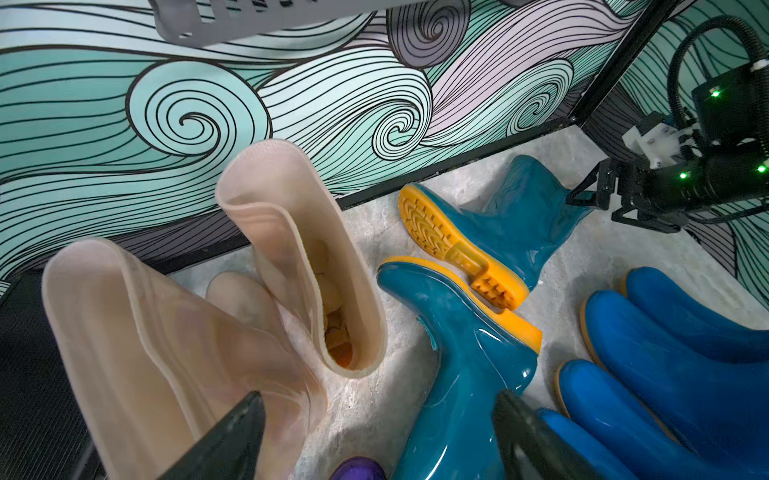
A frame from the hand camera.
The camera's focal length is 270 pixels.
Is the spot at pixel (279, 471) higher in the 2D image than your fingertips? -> No.
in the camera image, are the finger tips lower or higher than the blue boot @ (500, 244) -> The finger tips are lower in the camera image.
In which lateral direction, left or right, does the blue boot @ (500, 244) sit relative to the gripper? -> I'm going with right.
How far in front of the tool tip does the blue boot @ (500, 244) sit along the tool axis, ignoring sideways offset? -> About 28.8 cm, forward only.
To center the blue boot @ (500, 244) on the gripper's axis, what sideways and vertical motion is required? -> Move 17.6 cm right and 8.8 cm down.
